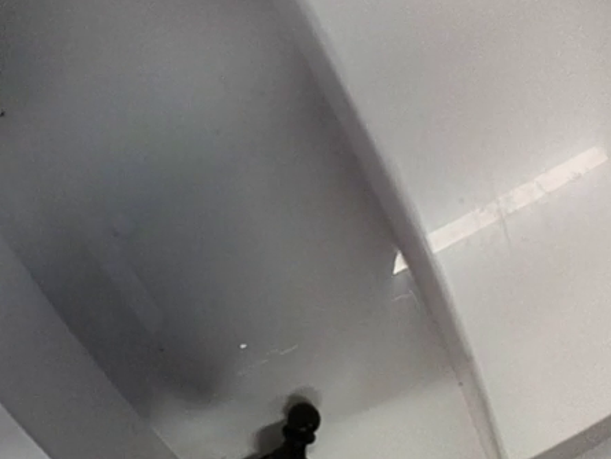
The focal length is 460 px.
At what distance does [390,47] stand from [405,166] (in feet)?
0.079

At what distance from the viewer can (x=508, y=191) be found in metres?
0.094

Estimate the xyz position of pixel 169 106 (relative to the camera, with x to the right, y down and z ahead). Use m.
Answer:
(-0.026, -0.024, 0.086)

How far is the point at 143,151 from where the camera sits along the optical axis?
0.088 meters

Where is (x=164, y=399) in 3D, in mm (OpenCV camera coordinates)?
(-35, 42, 107)

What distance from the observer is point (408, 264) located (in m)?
0.098

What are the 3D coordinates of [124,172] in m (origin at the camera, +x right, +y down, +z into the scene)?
(-0.037, -0.012, 0.089)

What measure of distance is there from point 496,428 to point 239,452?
0.071 meters

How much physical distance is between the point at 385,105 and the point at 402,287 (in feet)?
0.129

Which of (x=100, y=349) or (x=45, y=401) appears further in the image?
(x=100, y=349)

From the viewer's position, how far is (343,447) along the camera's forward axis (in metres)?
0.114

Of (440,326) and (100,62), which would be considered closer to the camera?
(100,62)

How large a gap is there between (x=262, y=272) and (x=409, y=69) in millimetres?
51

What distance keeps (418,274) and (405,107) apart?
0.036 meters

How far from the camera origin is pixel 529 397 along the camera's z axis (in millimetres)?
112

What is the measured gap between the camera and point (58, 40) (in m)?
0.080

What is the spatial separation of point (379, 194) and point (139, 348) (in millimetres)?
65

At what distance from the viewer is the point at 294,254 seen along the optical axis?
0.097m

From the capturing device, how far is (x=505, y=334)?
4.13 inches

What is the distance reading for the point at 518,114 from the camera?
8.9 centimetres
